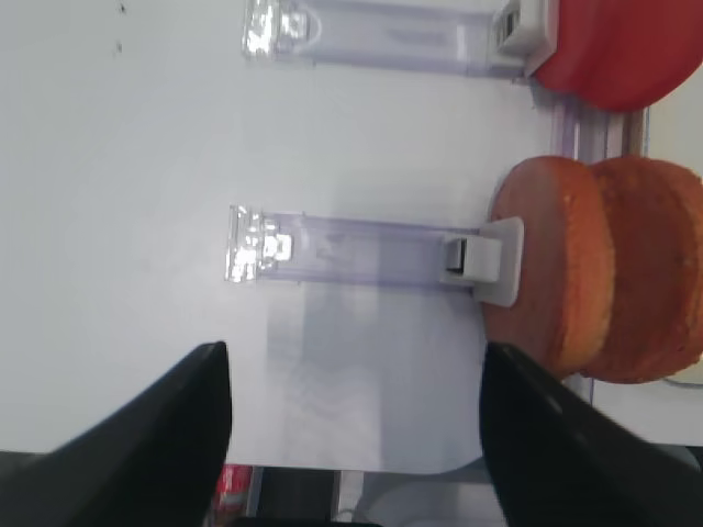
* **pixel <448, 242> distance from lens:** 0.262 meters
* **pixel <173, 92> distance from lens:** 0.271 meters
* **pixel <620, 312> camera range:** 0.217 meters
